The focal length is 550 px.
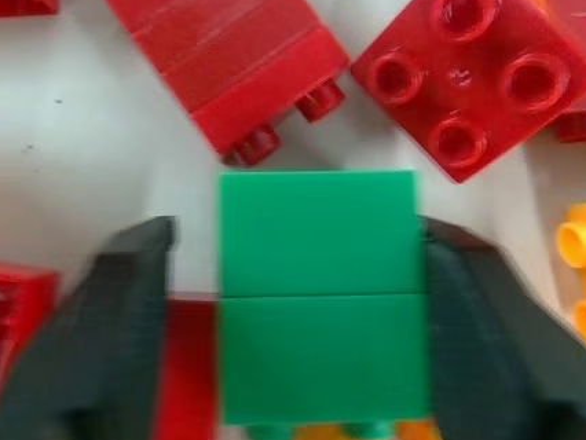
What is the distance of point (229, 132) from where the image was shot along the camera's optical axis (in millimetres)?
98

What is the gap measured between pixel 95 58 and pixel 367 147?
63 millimetres

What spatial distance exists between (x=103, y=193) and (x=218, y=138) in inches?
1.27

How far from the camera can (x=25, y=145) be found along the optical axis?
0.112 m

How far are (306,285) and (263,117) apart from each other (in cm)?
3.2

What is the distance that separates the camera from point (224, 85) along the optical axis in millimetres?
98

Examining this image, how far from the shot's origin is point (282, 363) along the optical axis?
9.3 cm

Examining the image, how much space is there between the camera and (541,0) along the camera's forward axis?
0.305 ft

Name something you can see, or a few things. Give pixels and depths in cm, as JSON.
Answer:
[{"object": "green block", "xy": [323, 288], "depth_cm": 9.2}]

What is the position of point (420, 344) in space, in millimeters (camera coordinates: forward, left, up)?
(95, -21, -21)

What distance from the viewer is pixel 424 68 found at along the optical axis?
101mm

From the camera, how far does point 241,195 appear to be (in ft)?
0.297

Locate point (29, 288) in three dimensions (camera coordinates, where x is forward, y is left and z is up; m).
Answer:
(0.090, 0.045, -0.012)

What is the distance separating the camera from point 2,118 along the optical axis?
0.111m

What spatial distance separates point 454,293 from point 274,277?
0.029 m
